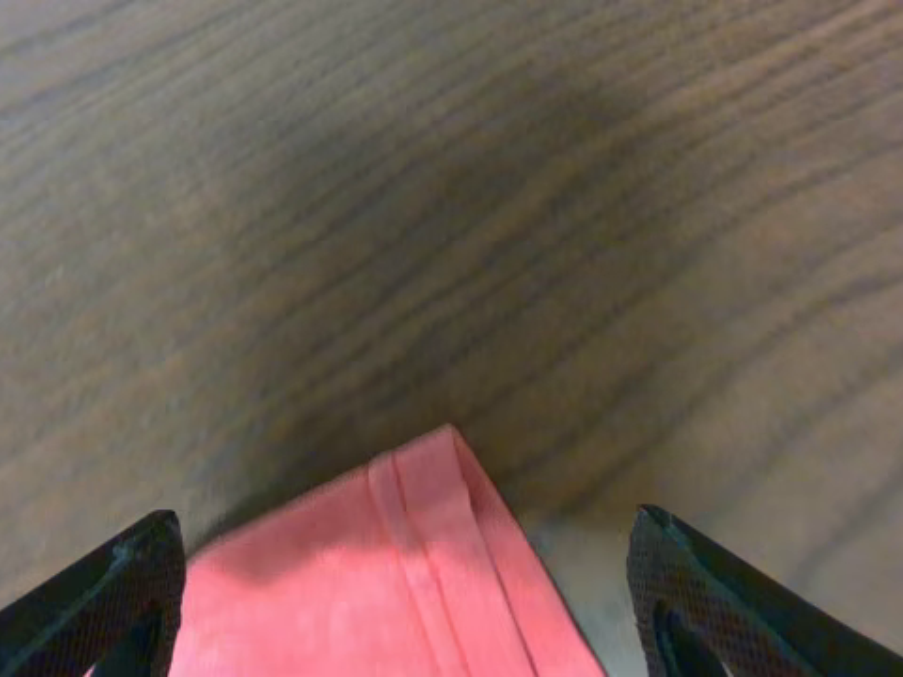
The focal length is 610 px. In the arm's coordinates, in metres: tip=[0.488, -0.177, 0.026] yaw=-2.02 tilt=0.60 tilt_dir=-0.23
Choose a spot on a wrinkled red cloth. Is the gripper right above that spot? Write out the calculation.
Wrinkled red cloth: pixel (382, 582)
Where the gripper would land: (423, 526)
Offset right in the image ≈ -0.009 m
Offset up in the image ≈ -0.012 m
Image right, in the arm's axes = (cos(yaw), sin(yaw)) = (cos(-2.02), sin(-2.02)) = (-0.434, -0.901)
Image up, in the arm's axes = (-sin(yaw), cos(yaw)) = (0.901, -0.434)
Move = offset right × image right + offset up × image up = -0.009 × (-0.434, -0.901) + (-0.012) × (0.901, -0.434) = (-0.007, 0.013) m
Target = tip + move = (0.488, -0.177) + (-0.007, 0.013) = (0.481, -0.164) m
Length of the move = √((-0.007)² + 0.013²) = 0.015 m
Lined up (within 0.02 m)? 0.015 < 0.02, so yes
